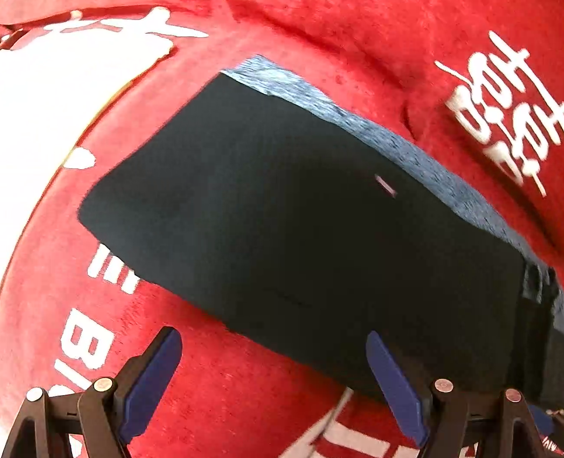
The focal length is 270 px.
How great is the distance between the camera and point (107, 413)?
0.051m

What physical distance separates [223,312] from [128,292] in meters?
0.067

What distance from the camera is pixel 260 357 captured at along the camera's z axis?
154mm

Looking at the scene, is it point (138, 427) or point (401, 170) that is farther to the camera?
point (401, 170)

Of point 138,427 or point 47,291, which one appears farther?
point 47,291

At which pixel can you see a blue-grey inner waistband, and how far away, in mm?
(419,155), 229 mm

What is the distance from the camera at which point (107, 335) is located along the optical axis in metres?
0.141

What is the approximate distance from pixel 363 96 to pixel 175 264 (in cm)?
24.8

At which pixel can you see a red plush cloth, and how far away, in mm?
(206,417), 134 mm

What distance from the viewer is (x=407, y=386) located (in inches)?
2.72

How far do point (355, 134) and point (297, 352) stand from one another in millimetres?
184

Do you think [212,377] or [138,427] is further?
[212,377]

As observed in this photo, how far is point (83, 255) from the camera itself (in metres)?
0.152

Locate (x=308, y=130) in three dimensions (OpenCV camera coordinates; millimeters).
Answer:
(22, -82, 212)

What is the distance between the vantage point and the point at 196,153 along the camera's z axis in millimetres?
181

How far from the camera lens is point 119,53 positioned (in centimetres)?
20.9

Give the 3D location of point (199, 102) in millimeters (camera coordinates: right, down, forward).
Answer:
(-67, -108, 200)

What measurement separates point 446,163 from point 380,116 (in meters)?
0.090

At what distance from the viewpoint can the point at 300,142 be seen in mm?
206
